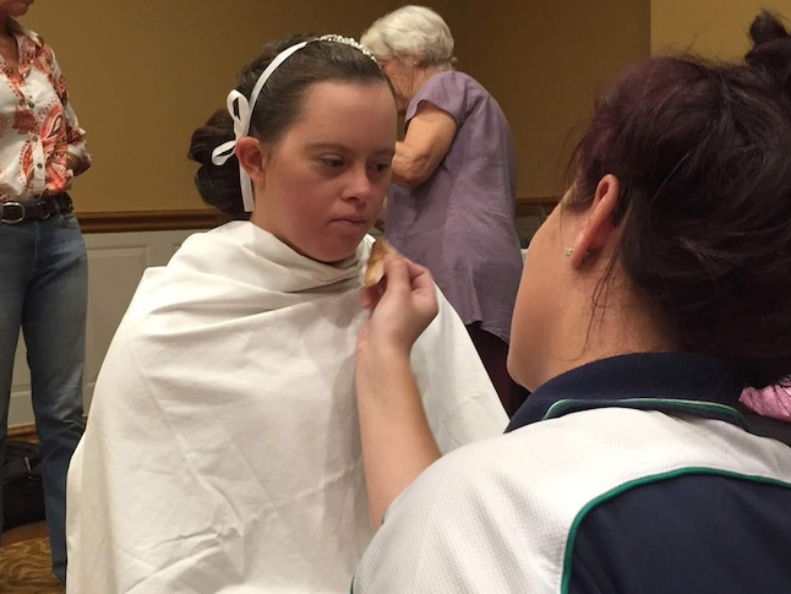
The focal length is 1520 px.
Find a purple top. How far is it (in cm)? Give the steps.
Location: (464, 206)
Edges: (454, 71), (474, 321)
Apparent size = √((474 - 454)² + (321 - 71)²) = 251 px
True size ≈ 46.5 cm
Distance = focal length × true size / apparent size = 1520 × 46.5 / 251 = 281.6 cm
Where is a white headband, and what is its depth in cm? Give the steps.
Location: (246, 110)
Edges: (219, 165), (323, 36)
Apparent size = √((323 - 219)² + (165 - 36)²) = 166 px
True size ≈ 19.6 cm
Distance = focal length × true size / apparent size = 1520 × 19.6 / 166 = 179.5 cm
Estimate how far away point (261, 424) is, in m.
1.702
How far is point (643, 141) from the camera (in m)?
1.226
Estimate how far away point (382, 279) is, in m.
1.704
